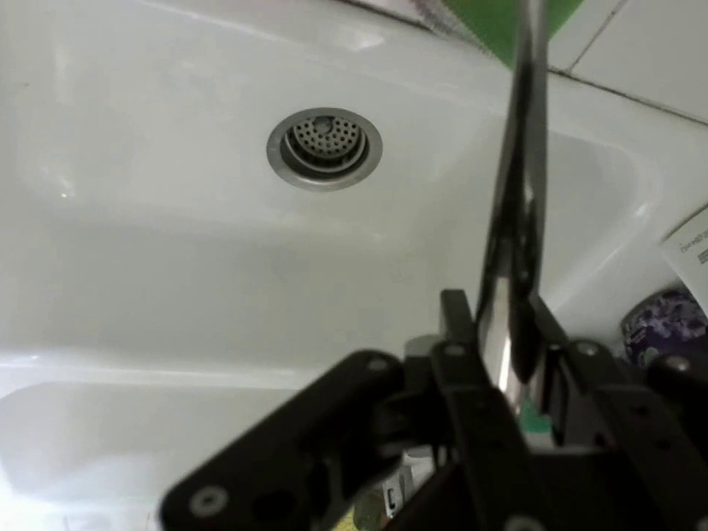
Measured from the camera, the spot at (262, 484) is 3.4 in away.
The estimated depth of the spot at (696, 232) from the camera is 12.8 in.
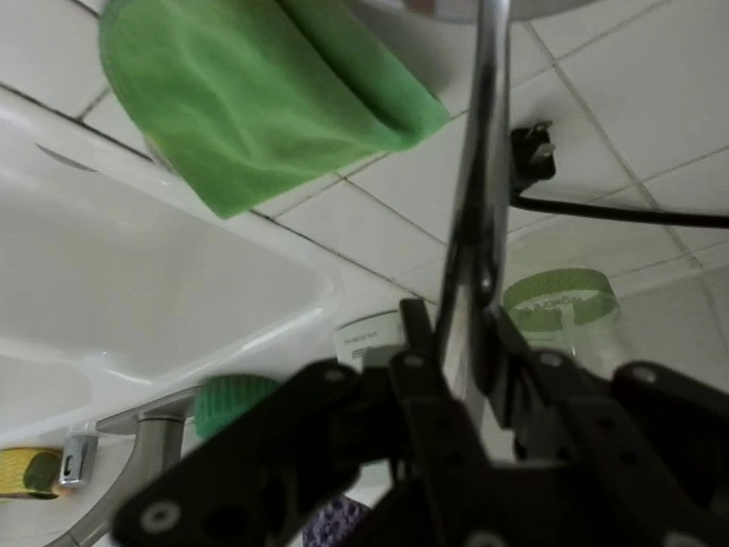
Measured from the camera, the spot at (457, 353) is 6.1 in away.
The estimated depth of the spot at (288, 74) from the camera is 7.3 in.
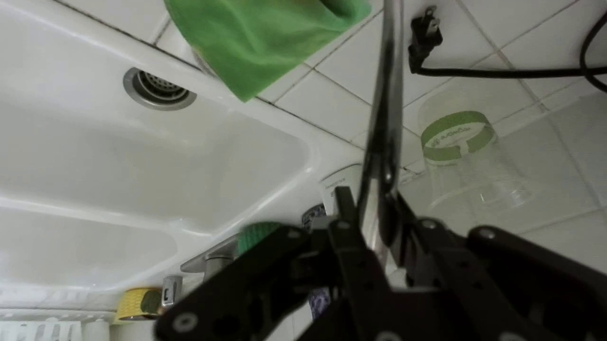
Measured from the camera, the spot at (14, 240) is 28.3 in away.
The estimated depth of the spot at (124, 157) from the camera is 24.3 in.
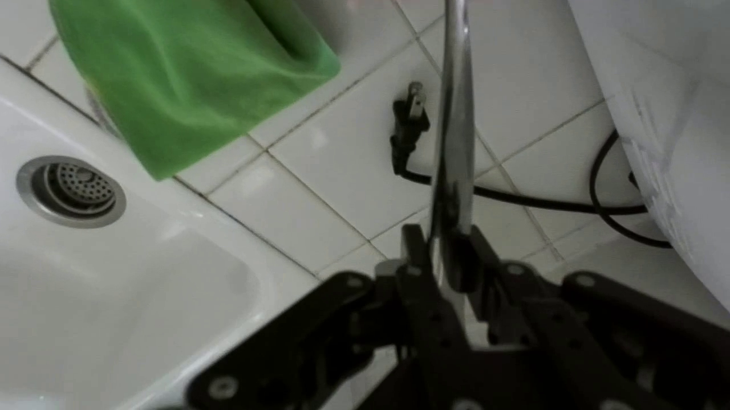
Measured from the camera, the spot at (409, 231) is 6.3 in away.
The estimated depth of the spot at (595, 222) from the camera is 13.4 in.
